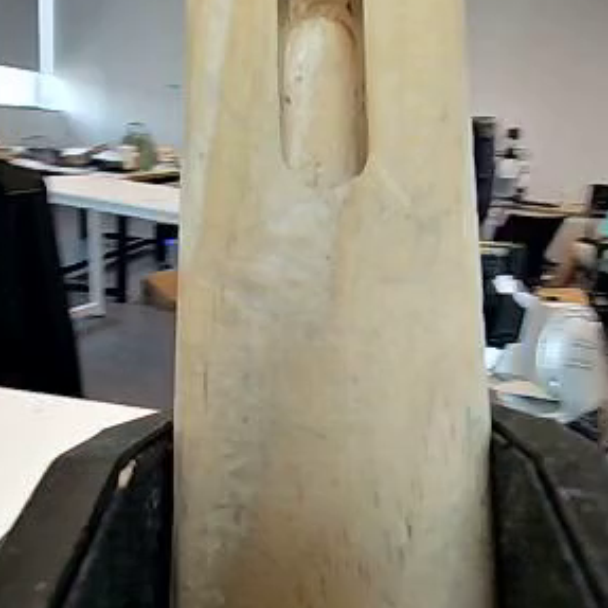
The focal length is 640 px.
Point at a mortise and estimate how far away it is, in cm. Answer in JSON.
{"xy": [323, 83], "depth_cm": 8.6}
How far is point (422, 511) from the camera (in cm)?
7.6
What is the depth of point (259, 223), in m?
0.082
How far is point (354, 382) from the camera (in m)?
0.078
